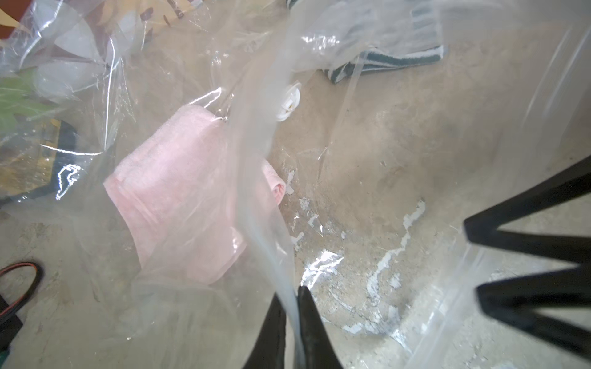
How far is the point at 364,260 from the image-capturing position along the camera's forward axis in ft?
0.767

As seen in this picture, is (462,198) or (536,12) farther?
(536,12)

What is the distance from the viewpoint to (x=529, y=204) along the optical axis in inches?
4.24

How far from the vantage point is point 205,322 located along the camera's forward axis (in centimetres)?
23.6

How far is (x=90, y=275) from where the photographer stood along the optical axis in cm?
27.1

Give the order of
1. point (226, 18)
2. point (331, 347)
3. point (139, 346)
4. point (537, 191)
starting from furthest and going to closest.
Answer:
point (226, 18)
point (139, 346)
point (537, 191)
point (331, 347)

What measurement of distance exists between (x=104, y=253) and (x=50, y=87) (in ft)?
1.107

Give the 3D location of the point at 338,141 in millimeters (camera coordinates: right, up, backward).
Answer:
(61, 51, -282)

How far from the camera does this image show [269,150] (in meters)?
0.291

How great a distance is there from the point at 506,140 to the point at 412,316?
0.230 meters

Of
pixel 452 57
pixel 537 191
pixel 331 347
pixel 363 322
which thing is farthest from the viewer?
pixel 452 57

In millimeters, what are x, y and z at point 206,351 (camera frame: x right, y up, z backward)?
(-96, -176, -227)

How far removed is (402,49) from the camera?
0.988ft

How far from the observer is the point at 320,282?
0.233 m

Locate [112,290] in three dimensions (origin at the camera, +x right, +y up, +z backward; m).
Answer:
(-0.230, -0.129, -0.261)

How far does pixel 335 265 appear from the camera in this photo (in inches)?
9.30

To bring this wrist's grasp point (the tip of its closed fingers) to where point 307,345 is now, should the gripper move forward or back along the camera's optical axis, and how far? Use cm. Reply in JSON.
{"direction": "back", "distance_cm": 3.2}

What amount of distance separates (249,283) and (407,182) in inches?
8.76

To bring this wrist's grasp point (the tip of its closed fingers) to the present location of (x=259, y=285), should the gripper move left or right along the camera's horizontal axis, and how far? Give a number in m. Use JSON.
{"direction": "left", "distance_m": 0.040}

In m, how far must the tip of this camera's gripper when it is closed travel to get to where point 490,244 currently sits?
0.122

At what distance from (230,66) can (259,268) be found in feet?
0.999

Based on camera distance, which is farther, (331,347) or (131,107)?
(131,107)

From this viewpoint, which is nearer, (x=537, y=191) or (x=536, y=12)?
(x=537, y=191)

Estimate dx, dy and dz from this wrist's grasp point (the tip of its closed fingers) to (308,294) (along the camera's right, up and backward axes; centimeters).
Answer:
(0.6, 0.6, 0.9)

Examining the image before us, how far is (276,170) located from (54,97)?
45.9cm

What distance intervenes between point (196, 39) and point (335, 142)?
32.4 centimetres

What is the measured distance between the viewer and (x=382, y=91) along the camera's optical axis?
296mm
